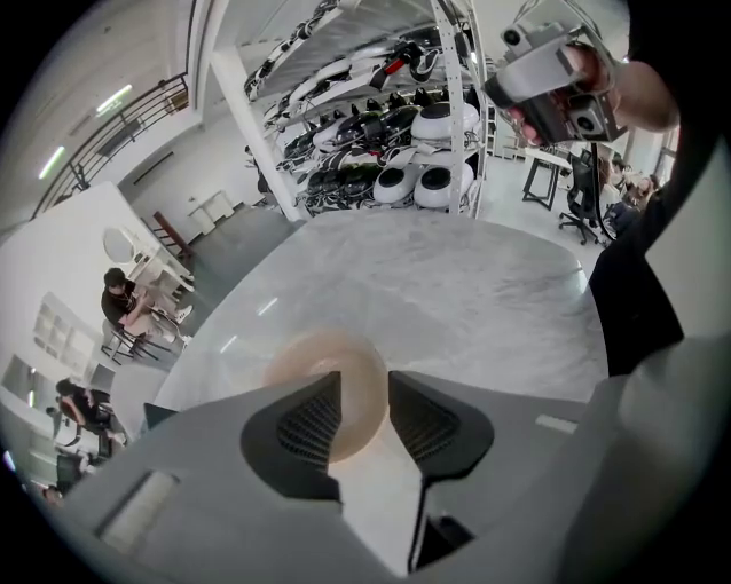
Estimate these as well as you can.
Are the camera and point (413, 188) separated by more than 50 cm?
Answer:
Yep
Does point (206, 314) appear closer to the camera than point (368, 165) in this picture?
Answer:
Nope
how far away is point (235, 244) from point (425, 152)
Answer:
313.3 cm
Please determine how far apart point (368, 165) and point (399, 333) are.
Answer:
145.0 cm
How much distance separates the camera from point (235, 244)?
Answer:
250.2 cm
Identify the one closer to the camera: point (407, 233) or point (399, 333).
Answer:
Point (399, 333)
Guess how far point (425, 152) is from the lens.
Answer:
64.5 cm
